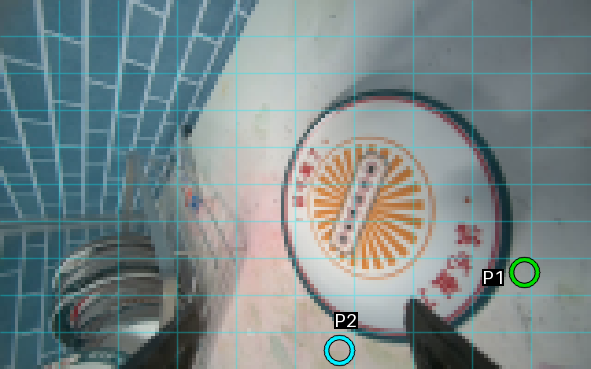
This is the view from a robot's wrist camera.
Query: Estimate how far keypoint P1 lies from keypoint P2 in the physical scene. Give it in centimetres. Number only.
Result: 16.0
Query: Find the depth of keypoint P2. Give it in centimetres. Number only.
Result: 20.2
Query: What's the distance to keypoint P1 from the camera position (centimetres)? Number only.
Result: 11.7
